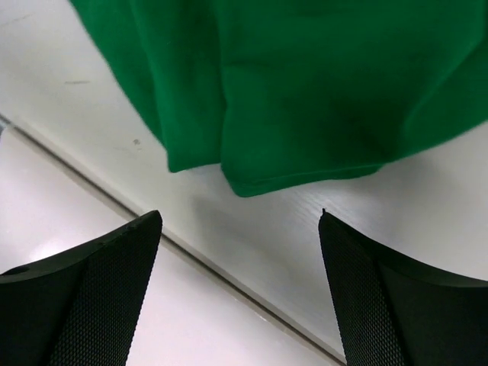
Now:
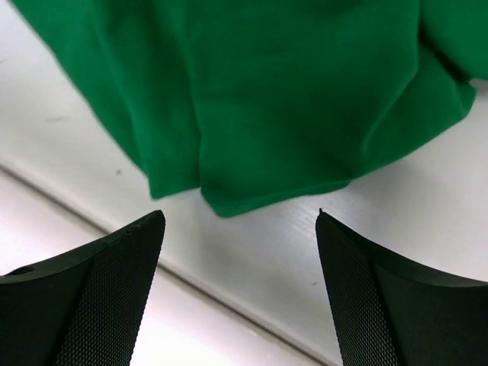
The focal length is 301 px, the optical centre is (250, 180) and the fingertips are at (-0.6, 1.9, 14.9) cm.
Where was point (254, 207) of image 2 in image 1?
[275, 188]
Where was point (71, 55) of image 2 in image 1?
[94, 12]
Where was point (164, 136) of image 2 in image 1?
[185, 104]
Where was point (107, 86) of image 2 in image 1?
[130, 49]
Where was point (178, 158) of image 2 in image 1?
[199, 129]
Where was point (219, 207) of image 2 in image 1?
[237, 185]
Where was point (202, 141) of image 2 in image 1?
[227, 112]
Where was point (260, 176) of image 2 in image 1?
[284, 154]
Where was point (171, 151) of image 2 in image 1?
[193, 121]
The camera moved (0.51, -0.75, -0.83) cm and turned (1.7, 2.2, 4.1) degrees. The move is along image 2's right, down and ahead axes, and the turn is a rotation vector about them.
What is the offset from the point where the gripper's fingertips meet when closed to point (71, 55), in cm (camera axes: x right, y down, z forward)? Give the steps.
In image 1: (94, 12)
Lens distortion: small
With the camera's turn undone = (94, 12) rotated by (-1.7, -2.2, -4.1) degrees = (70, 32)
Parallax in y = 32 - 55 = -23 px
Pixels from centre = 32 - 180 = -148 px
Depth = (focal length × move down - pixels from centre × move ahead) / parallax = (301 × (-0.75) - (-148) × (-0.83)) / (-23) = (-225.75 - 122.84) / (-23) = -348.59 / (-23) = 15.2 cm
Right of the camera ≈ -9.2 cm
Down from the camera ≈ -6.4 cm
Offset = (right, down, depth) - fingertips = (-9.2, -6.4, 15.2) - (-0.6, 1.9, 14.9) = (-8.6, -8.3, 0.3) cm
Is that point where the fingertips would close? no
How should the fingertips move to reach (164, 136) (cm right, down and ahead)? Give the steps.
In image 1: (185, 104)
Lens distortion: small
With the camera's turn undone = (185, 104) rotated by (-1.7, -2.2, -4.1) degrees = (168, 118)
Parallax in y = 118 - 136 = -18 px
Pixels from centre = 118 - 180 = -62 px
Depth = (focal length × move down - pixels from centre × move ahead) / parallax = (301 × (-0.75) - (-62) × (-0.83)) / (-18) = (-225.75 - 51.46) / (-18) = -277.21 / (-18) = 15.4 cm
Right of the camera = (x - centre x) × depth / focal length = (164 - 250) × 15.4 / 301 = -4.4 cm
Down from the camera = (y - centre y) × depth / focal length = (136 - 180) × 15.4 / 301 = -2.3 cm
Offset = (right, down, depth) - fingertips = (-4.4, -2.3, 15.4) - (-0.6, 1.9, 14.9) = (-3.8, -4.2, 0.5) cm
Is that point where the fingertips would close? no
